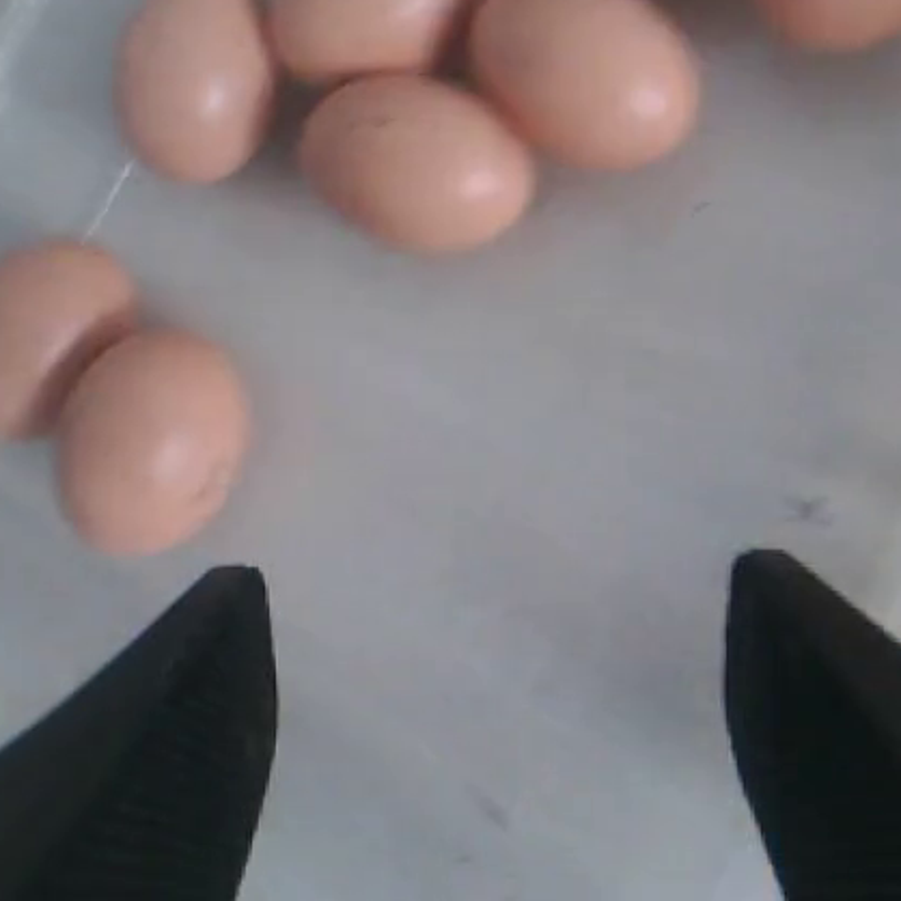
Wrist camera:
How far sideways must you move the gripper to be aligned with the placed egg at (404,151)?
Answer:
Left: 18 millimetres.
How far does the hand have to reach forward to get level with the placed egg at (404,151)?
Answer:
144 millimetres.
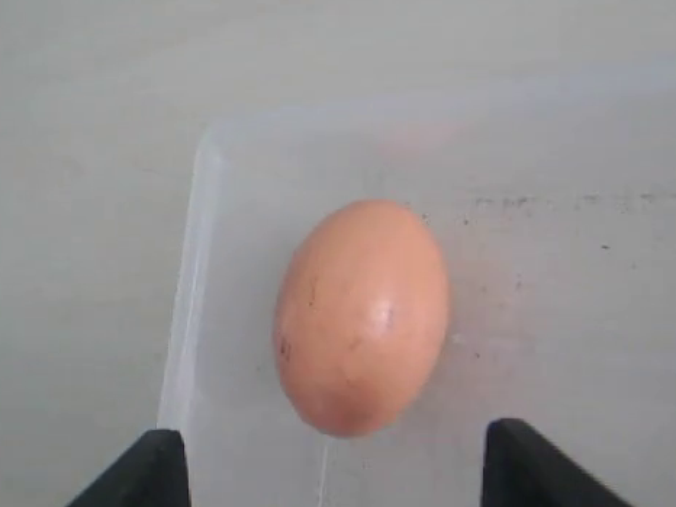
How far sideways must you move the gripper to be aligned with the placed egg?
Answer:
Right: 8 millimetres.
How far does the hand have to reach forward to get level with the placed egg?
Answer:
44 millimetres.
